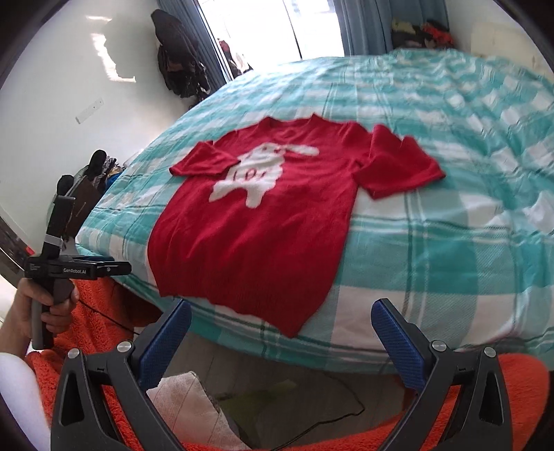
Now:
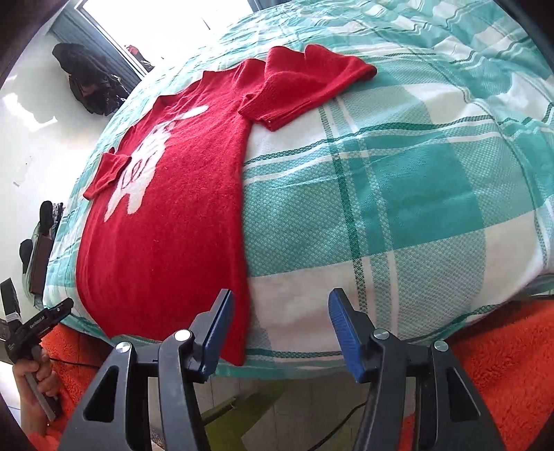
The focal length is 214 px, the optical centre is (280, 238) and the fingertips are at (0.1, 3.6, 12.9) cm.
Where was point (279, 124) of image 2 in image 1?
[379, 196]
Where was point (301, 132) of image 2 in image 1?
[391, 207]
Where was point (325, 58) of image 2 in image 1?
[415, 154]
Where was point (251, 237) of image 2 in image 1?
[352, 261]
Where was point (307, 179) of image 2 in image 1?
[391, 240]
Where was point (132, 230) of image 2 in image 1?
[250, 221]
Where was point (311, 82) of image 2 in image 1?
[403, 171]
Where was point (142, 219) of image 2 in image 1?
[262, 217]
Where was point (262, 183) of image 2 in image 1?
[365, 232]
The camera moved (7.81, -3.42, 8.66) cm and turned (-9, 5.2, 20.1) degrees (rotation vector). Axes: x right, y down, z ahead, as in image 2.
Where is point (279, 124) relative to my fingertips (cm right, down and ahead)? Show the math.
In image 1: (379, 196)
Lens distortion: too large to triangulate
Depth ≈ 18.0 cm
Right of the camera ≈ 0.0 cm
Down from the camera ≈ -10.7 cm
From the fingertips = (right, down, depth) - fingertips = (0.0, -10.7, 18.0) - (0.1, 3.6, 12.9) = (-0.1, -14.3, 5.1) cm
Is that point where the fingertips would close? no
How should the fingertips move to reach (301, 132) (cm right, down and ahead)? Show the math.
In image 1: (391, 207)
Lens distortion: too large to triangulate
Depth ≈ 16.9 cm
Right of the camera ≈ 1.9 cm
Down from the camera ≈ -9.2 cm
From the fingertips = (right, down, depth) - fingertips = (1.9, -9.2, 16.9) - (0.1, 3.6, 12.9) = (1.8, -12.8, 4.0) cm
Is that point where the fingertips would close? no
